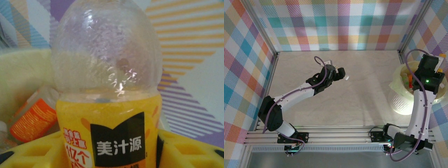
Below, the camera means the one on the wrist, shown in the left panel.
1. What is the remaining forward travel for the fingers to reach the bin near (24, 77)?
109 mm
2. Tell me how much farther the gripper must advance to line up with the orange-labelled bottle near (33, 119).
90 mm
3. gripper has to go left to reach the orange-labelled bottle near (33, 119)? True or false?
true
